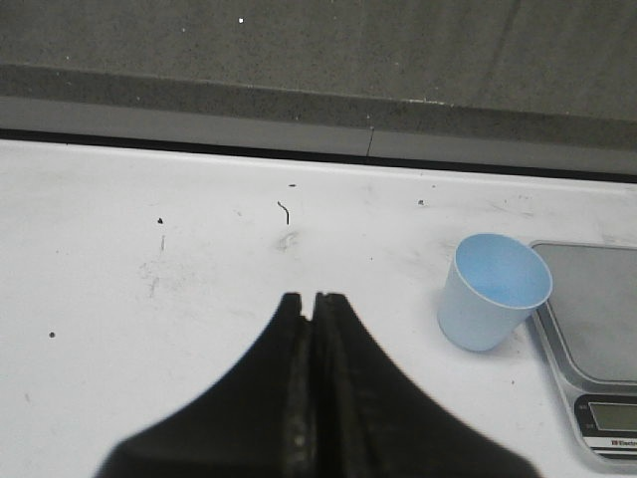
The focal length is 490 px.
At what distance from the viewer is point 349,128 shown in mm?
555

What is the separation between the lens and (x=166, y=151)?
56.8 cm

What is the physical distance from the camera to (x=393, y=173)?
0.585 meters

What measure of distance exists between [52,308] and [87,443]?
0.123m

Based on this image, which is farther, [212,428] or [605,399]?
[605,399]

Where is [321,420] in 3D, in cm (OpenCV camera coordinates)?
(0.1, 3.8, 9.1)

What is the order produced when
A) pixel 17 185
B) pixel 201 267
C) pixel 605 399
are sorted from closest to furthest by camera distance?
pixel 605 399
pixel 201 267
pixel 17 185

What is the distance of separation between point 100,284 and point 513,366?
36.3cm

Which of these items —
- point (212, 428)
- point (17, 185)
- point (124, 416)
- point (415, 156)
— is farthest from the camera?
point (415, 156)

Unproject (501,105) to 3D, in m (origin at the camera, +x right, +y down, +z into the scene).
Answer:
(0.199, -0.122, 0.537)

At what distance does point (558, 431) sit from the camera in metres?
0.381

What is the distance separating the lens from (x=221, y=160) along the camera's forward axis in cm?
56.7

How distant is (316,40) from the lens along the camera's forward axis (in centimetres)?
59.9

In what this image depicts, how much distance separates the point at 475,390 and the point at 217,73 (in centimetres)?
39.4

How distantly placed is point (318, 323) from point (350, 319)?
11 mm

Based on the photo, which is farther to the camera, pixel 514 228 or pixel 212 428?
pixel 514 228

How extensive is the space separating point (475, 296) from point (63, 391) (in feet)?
1.026

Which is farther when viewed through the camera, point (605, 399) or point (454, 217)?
point (454, 217)

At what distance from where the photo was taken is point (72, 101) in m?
0.523

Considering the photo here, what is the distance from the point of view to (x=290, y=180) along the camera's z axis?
555mm

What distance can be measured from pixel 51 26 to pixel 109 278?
0.312 meters

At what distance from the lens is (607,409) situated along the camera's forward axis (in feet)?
1.228

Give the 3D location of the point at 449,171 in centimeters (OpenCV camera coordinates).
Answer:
(15.9, -5.5, 59.9)
